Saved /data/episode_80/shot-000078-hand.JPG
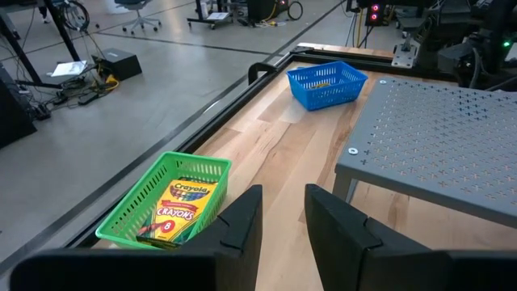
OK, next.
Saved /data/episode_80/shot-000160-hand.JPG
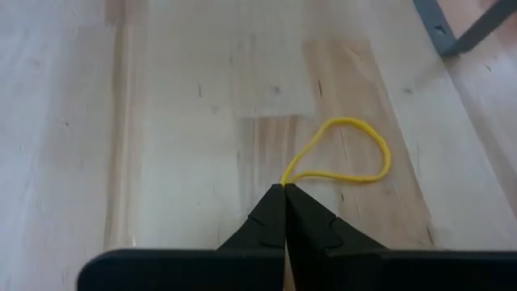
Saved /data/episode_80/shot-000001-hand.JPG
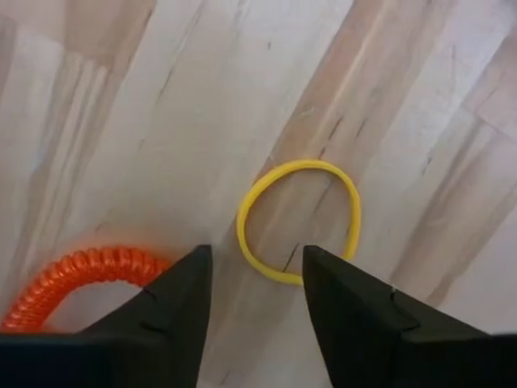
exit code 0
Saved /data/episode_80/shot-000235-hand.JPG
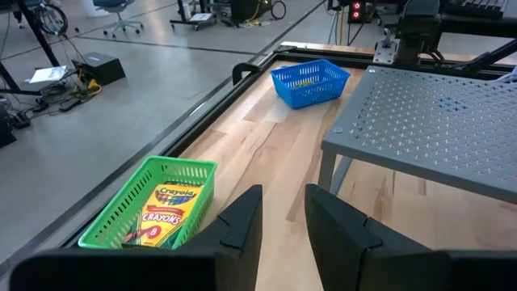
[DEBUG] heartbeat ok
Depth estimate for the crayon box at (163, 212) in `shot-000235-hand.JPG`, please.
roughly 341 mm
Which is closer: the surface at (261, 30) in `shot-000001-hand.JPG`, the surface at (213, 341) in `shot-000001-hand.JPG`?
the surface at (261, 30) in `shot-000001-hand.JPG`
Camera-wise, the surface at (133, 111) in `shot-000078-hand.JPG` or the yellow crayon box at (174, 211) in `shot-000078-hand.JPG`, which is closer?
the yellow crayon box at (174, 211) in `shot-000078-hand.JPG`
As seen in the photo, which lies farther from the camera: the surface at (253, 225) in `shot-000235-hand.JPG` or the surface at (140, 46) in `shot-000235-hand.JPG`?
the surface at (140, 46) in `shot-000235-hand.JPG`
